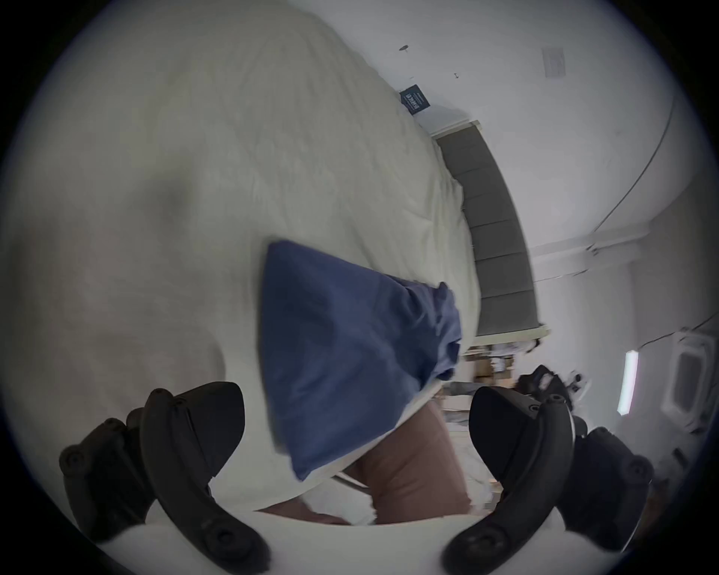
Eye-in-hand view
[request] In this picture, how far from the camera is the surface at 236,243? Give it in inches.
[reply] Estimated at 5 inches.
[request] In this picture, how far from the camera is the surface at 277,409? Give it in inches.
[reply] Estimated at 5 inches.
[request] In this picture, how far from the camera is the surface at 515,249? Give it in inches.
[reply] Estimated at 29 inches.
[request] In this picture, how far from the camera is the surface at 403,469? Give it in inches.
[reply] Estimated at 11 inches.
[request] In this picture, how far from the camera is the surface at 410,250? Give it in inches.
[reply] Estimated at 14 inches.
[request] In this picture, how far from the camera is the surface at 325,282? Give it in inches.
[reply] Estimated at 6 inches.
